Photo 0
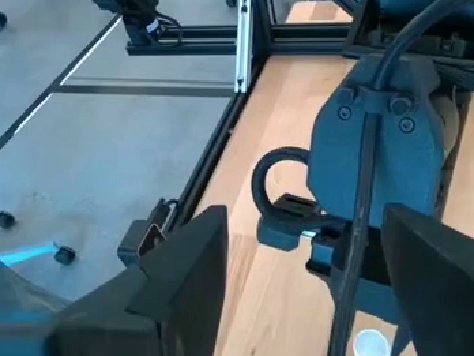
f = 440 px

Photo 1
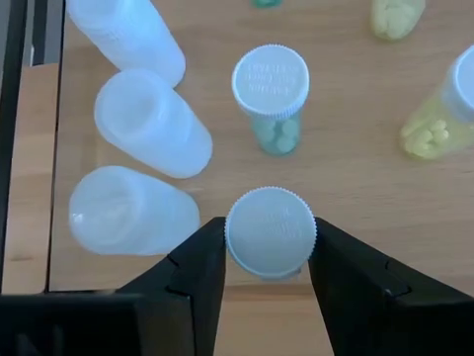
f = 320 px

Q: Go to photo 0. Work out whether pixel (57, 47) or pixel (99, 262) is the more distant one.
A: Pixel (57, 47).
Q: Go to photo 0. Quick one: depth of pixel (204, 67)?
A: ~2.38 m.
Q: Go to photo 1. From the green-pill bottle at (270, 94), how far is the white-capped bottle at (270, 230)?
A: ~0.05 m.
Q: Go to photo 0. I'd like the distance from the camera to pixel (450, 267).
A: ~0.08 m.
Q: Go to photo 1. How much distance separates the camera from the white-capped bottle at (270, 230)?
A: ~0.09 m.
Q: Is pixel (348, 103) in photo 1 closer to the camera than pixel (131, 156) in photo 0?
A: Yes.
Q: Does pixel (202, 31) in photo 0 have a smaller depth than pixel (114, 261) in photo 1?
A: No.
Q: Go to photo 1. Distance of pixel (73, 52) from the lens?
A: ~0.20 m.
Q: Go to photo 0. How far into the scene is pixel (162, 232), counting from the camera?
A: ~0.53 m.
